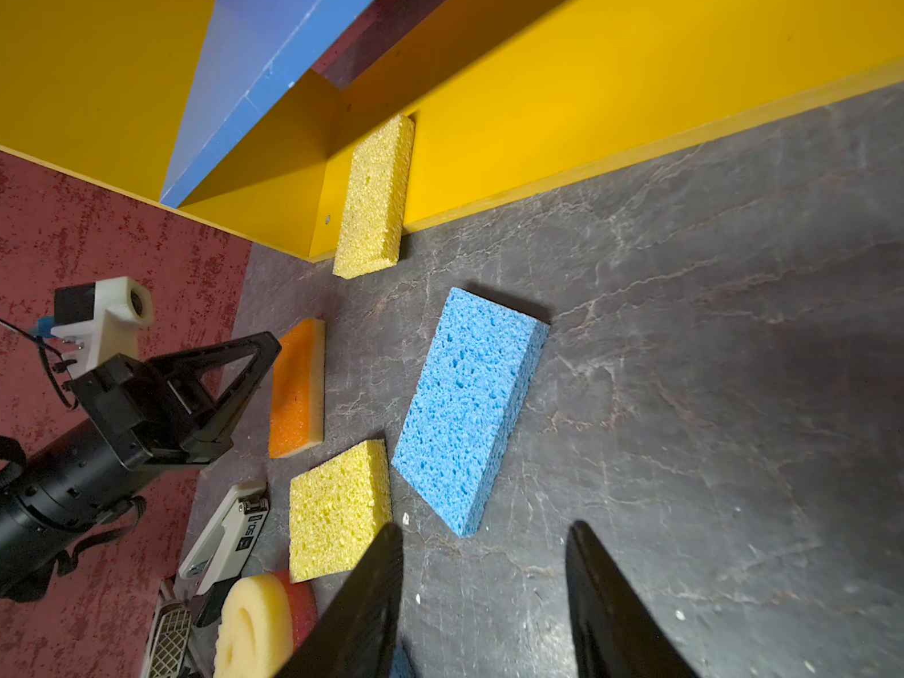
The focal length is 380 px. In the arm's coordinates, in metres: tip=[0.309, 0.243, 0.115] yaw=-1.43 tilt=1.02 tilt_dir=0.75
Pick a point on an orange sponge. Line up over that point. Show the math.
Orange sponge: pixel (300, 362)
Spot straight below the gripper: (640, 513)
Error right in the picture ≈ -0.300 m
Error up in the picture ≈ 0.103 m
Picture right, in the arm's axes = (cos(yaw), sin(yaw)) = (cos(-1.43), sin(-1.43)) = (0.140, -0.990)
Picture up, in the arm's axes = (-sin(yaw), cos(yaw)) = (0.990, 0.140)
Move = error right * picture right + error up * picture up = -0.300 * (0.140, -0.990) + 0.103 * (0.990, 0.140) = (0.060, 0.311) m
Goal = tip + move = (0.309, 0.243) + (0.060, 0.311) = (0.369, 0.554) m
Distance to move = sqrt(0.060^2 + 0.311^2) = 0.317 m
Lined up before the move (within 0.02 m)? 0.317 >= 0.02, so no
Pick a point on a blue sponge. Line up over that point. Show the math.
Blue sponge: pixel (487, 343)
Spot straight below the gripper: (640, 513)
Error right in the picture ≈ -0.073 m
Error up in the picture ≈ 0.081 m
Picture right, in the arm's axes = (cos(yaw), sin(yaw)) = (cos(-1.43), sin(-1.43)) = (0.140, -0.990)
Picture up, in the arm's axes = (-sin(yaw), cos(yaw)) = (0.990, 0.140)
Move = error right * picture right + error up * picture up = -0.073 * (0.140, -0.990) + 0.081 * (0.990, 0.140) = (0.070, 0.084) m
Goal = tip + move = (0.309, 0.243) + (0.070, 0.084) = (0.379, 0.327) m
Distance to move = sqrt(0.070^2 + 0.084^2) = 0.109 m
Lined up before the move (within 0.02 m)? 0.109 >= 0.02, so no
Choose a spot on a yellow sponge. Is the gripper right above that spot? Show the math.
Yellow sponge: pixel (342, 493)
Spot straight below the gripper: (640, 513)
Error right in the picture ≈ -0.212 m
Error up in the picture ≈ -0.003 m
Picture right, in the arm's axes = (cos(yaw), sin(yaw)) = (cos(-1.43), sin(-1.43)) = (0.140, -0.990)
Picture up, in the arm's axes = (-sin(yaw), cos(yaw)) = (0.990, 0.140)
Move = error right * picture right + error up * picture up = -0.212 * (0.140, -0.990) + (-0.003) * (0.990, 0.140) = (-0.033, 0.209) m
Goal = tip + move = (0.309, 0.243) + (-0.033, 0.209) = (0.276, 0.452) m
Distance to move = sqrt((-0.033)^2 + 0.209^2) = 0.212 m
Lined up (within 0.02 m)? 0.212 >= 0.02, so no
